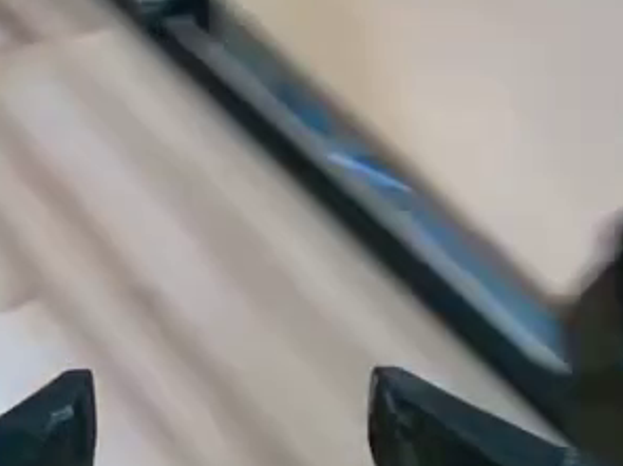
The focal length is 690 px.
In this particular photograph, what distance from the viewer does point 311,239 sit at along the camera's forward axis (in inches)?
19.13

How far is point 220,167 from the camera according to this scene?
0.504 m

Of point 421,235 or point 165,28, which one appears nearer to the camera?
point 421,235

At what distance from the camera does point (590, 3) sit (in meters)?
0.748

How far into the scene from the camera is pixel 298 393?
414 millimetres

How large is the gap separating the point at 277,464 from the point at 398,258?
0.170 metres

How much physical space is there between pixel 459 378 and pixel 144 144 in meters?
0.270

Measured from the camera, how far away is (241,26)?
2.000ft

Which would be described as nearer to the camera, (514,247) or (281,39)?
(514,247)

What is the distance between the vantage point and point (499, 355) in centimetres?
46.0

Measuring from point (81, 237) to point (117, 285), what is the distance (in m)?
0.045

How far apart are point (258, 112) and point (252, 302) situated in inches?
6.37

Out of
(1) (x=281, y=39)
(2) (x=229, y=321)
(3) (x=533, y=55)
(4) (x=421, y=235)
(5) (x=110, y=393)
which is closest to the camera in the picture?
(5) (x=110, y=393)

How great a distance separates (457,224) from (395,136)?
0.296 ft

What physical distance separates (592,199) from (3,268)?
443mm

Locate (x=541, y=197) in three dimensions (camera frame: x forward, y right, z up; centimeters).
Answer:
(57.0, 17.0, 2.6)

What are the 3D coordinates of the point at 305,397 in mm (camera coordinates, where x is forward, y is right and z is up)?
(414, -5, -99)

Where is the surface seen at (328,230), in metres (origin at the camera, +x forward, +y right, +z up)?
(0.495, 0.009, 0.001)

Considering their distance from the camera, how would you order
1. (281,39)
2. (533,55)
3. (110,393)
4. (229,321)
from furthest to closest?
(533,55), (281,39), (229,321), (110,393)

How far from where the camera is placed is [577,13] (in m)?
0.733

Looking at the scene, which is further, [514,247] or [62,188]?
[514,247]

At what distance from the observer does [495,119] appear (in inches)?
24.09

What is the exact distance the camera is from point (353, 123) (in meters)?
0.571
